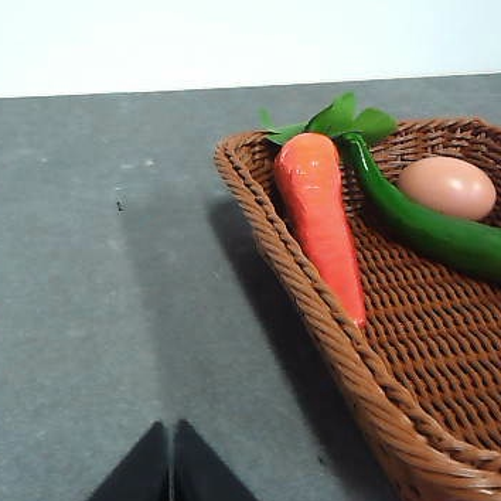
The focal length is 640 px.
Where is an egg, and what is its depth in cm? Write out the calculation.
Position in the image: (445, 186)
Edge pixels: (406, 167), (495, 204)
Apparent span = sqrt((495 - 406)^2 + (204 - 167)^2) = 96 px
Actual span: about 5.8 cm
Distance from the camera = focal length * actual span / apparent span = 640 * 5.8 / 96 = 38.7 cm
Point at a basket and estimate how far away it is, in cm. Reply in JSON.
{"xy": [445, 353], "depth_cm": 31.4}
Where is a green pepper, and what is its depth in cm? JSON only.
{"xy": [474, 244], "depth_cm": 35.6}
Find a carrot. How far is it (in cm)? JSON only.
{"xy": [324, 221], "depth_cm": 35.0}
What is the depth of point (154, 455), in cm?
10.6
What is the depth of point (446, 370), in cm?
30.3
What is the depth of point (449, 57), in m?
0.757
